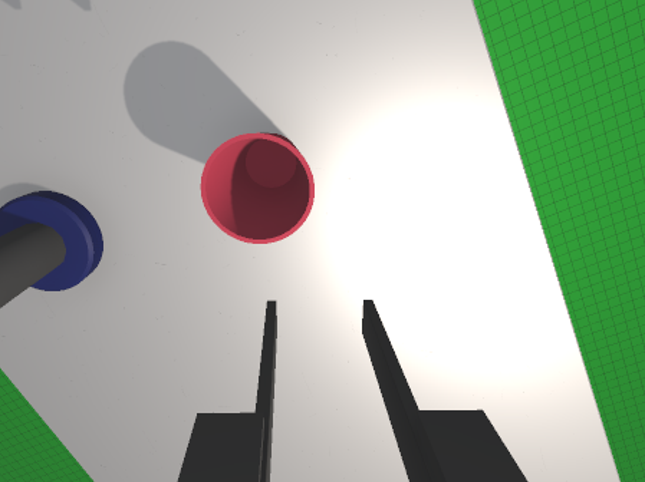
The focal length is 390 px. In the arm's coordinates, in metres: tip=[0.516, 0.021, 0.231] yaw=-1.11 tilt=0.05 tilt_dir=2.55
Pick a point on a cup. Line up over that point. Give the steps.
Cup: at (257, 188)
Where the gripper would land: (311, 179)
Gap right in the picture ≈ -0.044 m
Gap up in the picture ≈ -0.005 m
Picture right, in the arm's axes = (cos(yaw), sin(yaw)) = (cos(-1.11), sin(-1.11)) = (0.445, -0.896)
Picture up, in the arm's axes = (-sin(yaw), cos(yaw)) = (0.896, 0.445)
Move = gap right * picture right + gap up * picture up = -0.044 * (0.445, -0.896) + (-0.005) * (0.896, 0.445) = (-0.024, 0.037) m
New position = tip + move = (0.516, 0.021) + (-0.024, 0.037) = (0.492, 0.058) m
Length of the move = sqrt((-0.024)^2 + 0.037^2) = 0.044 m
Lined up before moving (within 0.02 m)? 0.044 >= 0.02, so no
